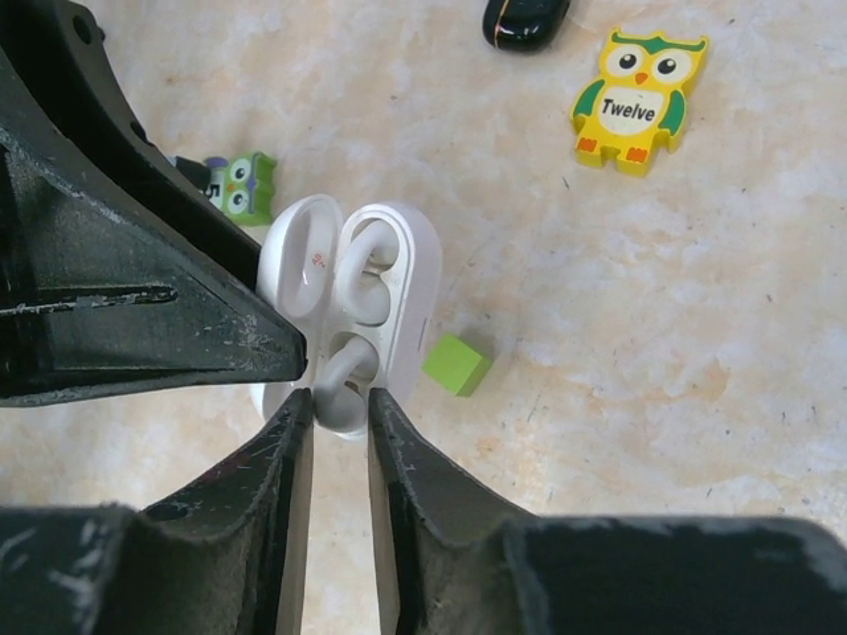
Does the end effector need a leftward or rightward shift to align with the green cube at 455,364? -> The side of the gripper that the green cube at 455,364 is on is the right.
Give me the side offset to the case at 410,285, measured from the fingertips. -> The lateral move that lines the hand up with the case at 410,285 is 0.7 inches right.
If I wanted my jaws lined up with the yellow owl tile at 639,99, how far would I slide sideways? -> The TCP must translate sideways to align with the yellow owl tile at 639,99, by 5.8 inches right.
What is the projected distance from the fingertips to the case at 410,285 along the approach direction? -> Along where the gripper points, the separation between its tips and the case at 410,285 is 0.8 inches.
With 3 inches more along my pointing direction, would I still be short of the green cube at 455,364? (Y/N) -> Y.
